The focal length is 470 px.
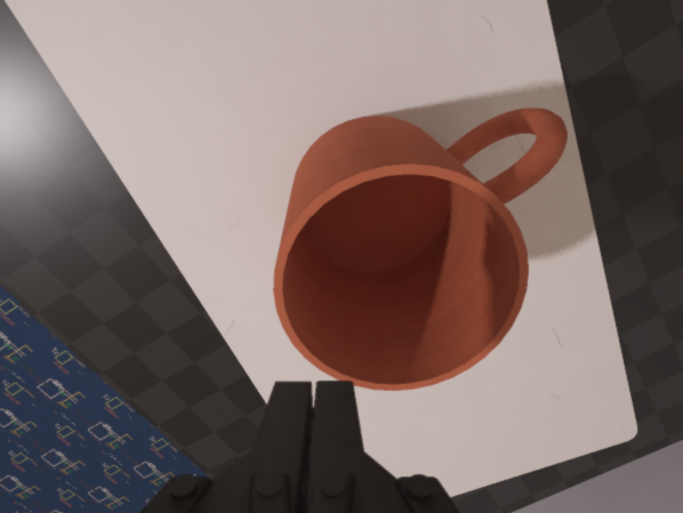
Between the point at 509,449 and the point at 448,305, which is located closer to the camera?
the point at 448,305

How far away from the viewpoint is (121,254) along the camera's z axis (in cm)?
25.2

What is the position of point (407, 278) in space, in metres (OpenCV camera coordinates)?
(0.034, 0.011, 0.242)

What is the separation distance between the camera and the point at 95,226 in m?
0.245

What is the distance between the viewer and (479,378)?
29.5 centimetres

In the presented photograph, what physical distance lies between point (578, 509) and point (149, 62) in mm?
637

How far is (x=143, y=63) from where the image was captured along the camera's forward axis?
214 millimetres

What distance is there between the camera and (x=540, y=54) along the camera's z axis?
21.8 cm

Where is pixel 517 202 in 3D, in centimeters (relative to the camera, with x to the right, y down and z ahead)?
(9.2, -2.8, 24.8)

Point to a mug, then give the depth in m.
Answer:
(406,249), 0.252 m

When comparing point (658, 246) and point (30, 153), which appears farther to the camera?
point (658, 246)

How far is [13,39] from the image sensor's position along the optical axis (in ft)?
0.683

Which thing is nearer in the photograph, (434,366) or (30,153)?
(434,366)

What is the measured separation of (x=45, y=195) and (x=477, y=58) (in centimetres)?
22.1

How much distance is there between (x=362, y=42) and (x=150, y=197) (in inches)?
5.04

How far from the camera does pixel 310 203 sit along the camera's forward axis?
0.470 feet

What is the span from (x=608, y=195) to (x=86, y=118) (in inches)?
10.37

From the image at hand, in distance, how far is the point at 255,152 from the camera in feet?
0.761
